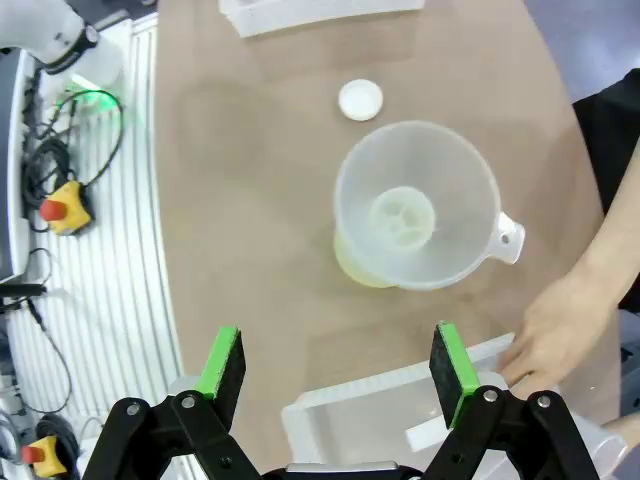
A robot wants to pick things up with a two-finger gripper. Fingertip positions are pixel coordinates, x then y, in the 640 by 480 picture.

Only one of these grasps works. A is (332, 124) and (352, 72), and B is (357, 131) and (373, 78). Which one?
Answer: B

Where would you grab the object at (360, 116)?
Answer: [[330, 99], [391, 106]]

